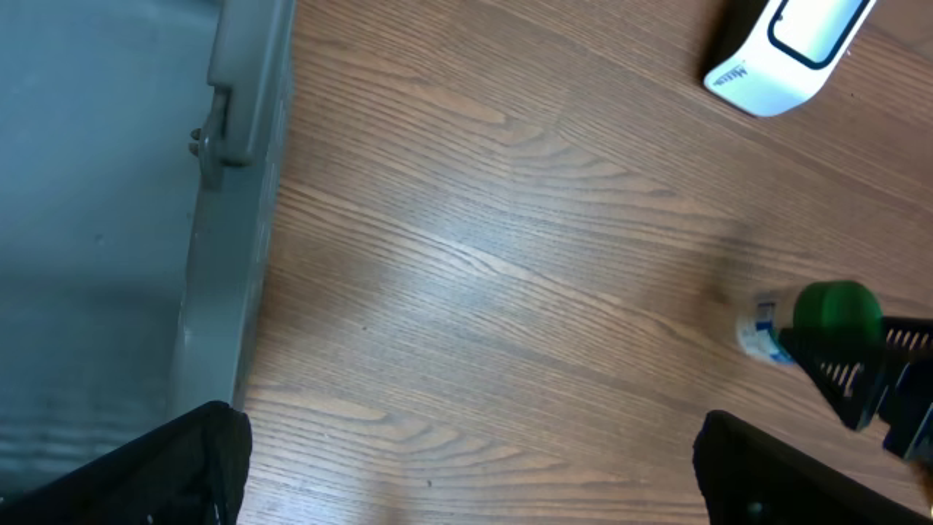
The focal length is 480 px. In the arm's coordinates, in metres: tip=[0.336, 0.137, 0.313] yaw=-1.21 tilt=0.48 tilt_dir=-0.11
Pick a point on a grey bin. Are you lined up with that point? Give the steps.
Grey bin: at (137, 219)
Where the gripper would land: (381, 292)
Error right in the image ≈ -0.185 m
Error up in the image ≈ 0.058 m
Image right, in the arm's axes = (cos(yaw), sin(yaw)) = (cos(-1.21), sin(-1.21)) = (0.353, -0.936)
Image up, in the arm's axes = (-sin(yaw), cos(yaw)) = (0.936, 0.353)
Move = error right × image right + error up × image up = -0.185 × (0.353, -0.936) + 0.058 × (0.936, 0.353) = (-0.011, 0.194) m
New position = tip + move = (0.336, 0.137) + (-0.011, 0.194) = (0.325, 0.331) m
Distance to move = √((-0.011)² + 0.194²) = 0.194 m
Lined up (within 0.02 m)? 0.194 ≥ 0.02, so no
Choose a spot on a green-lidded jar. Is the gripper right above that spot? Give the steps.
Green-lidded jar: at (831, 306)
Where the gripper would land: (381, 292)
Error right in the image ≈ 0.326 m
Error up in the image ≈ -0.005 m
Image right, in the arm's axes = (cos(yaw), sin(yaw)) = (cos(-1.21), sin(-1.21)) = (0.353, -0.936)
Image up, in the arm's axes = (-sin(yaw), cos(yaw)) = (0.936, 0.353)
Move = error right × image right + error up × image up = 0.326 × (0.353, -0.936) + (-0.005) × (0.936, 0.353) = (0.110, -0.307) m
New position = tip + move = (0.336, 0.137) + (0.110, -0.307) = (0.446, -0.170) m
Distance to move = √(0.110² + (-0.307)²) = 0.326 m
Lined up (within 0.02 m)? 0.326 ≥ 0.02, so no
